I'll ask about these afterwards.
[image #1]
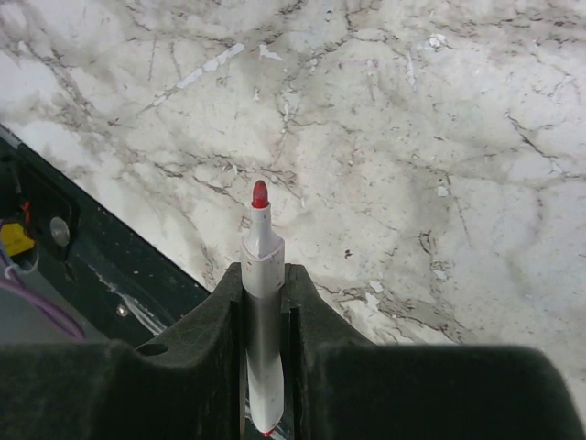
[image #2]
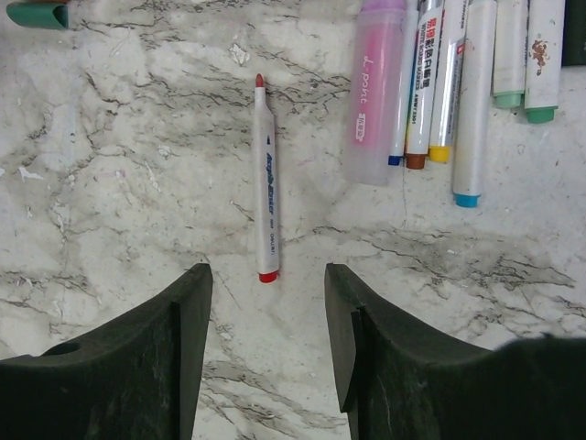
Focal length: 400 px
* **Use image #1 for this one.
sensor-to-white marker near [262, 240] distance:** 11.1 centimetres
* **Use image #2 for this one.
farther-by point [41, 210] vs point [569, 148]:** 6.6 centimetres
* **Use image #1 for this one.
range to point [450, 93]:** 19.6 centimetres
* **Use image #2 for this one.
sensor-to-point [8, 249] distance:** 26.7 centimetres
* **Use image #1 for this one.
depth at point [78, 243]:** 38.0 centimetres
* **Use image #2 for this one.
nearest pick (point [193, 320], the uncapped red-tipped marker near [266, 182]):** point [193, 320]
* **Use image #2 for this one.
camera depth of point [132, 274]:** 25.3 centimetres
